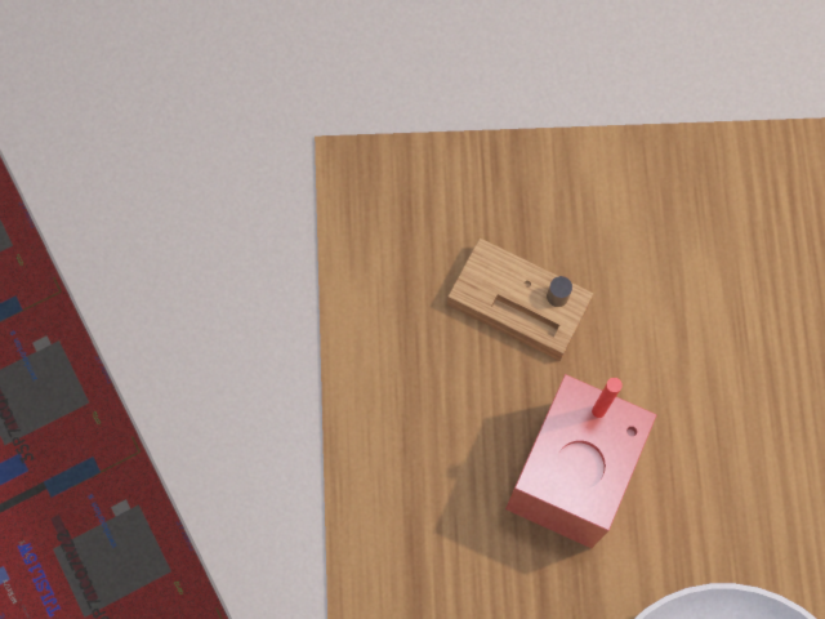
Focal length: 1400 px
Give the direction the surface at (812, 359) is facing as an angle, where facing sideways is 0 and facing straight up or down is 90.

About 90 degrees

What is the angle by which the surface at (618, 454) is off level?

About 0 degrees

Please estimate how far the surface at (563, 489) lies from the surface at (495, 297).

About 14.9cm

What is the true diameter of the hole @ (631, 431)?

About 0.6cm

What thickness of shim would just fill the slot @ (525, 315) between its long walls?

About 0.9cm

